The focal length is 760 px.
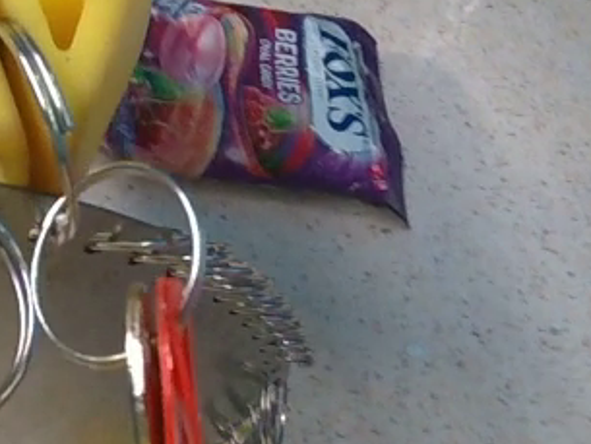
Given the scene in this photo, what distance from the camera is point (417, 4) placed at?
19.90 inches

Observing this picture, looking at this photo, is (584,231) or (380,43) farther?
(380,43)

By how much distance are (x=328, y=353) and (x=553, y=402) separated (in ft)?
0.32

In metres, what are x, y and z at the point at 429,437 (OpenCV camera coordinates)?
(0.050, 0.083, 0.300)

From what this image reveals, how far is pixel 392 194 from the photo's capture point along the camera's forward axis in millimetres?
365

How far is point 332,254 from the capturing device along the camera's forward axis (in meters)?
0.35

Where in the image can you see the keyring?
(274, 417)

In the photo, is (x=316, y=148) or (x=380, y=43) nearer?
(x=316, y=148)

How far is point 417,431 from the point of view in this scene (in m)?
0.30

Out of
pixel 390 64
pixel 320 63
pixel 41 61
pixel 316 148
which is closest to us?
pixel 41 61

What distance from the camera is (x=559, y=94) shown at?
1.574 ft

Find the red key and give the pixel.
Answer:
(177, 396)

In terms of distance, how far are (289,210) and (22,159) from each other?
28.5 cm

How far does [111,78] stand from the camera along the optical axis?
0.258ft

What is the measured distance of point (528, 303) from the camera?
0.36 metres

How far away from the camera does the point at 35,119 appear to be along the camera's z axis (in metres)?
0.07

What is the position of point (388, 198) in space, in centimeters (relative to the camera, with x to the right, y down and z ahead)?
(4.1, -1.1, 35.9)

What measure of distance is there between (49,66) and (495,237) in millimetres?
334

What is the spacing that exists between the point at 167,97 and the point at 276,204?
2.76 inches
